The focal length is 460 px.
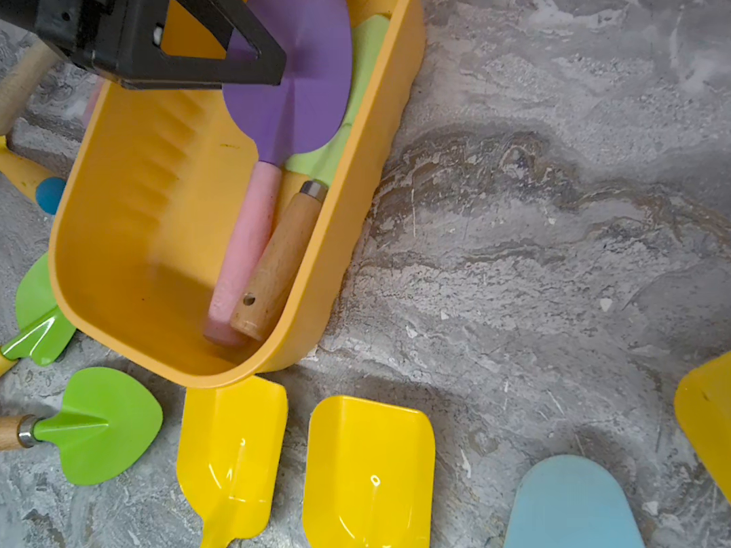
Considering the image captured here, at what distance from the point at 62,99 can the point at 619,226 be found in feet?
1.385

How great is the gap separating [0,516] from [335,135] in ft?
1.137

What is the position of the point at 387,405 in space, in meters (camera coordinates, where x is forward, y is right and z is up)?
(0.223, 0.011, -0.062)

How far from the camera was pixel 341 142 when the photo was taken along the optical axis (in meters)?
0.275

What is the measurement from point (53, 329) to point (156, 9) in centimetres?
23.2

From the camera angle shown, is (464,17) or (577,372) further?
(464,17)

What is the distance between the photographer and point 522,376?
0.735 ft

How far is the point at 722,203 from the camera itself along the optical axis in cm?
21.3

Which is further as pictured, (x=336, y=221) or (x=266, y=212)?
(x=266, y=212)

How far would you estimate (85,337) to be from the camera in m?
0.325

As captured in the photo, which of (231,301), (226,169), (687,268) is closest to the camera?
(687,268)

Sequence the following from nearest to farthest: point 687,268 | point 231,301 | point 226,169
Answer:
point 687,268, point 231,301, point 226,169

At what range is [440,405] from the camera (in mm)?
234

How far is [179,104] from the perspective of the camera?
1.025 feet

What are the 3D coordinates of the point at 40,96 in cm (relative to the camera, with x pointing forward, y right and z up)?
(40.0, -27.4, 13.8)

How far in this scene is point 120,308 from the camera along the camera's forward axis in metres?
0.263

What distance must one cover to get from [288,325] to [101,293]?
13.6 cm

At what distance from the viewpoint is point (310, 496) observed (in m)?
0.228

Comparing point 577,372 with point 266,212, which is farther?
point 266,212

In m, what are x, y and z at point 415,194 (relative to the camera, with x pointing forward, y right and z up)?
(0.265, 0.028, 0.041)

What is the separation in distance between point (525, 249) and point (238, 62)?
0.173 metres

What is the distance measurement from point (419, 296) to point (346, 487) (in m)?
0.103

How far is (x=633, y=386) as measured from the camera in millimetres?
207
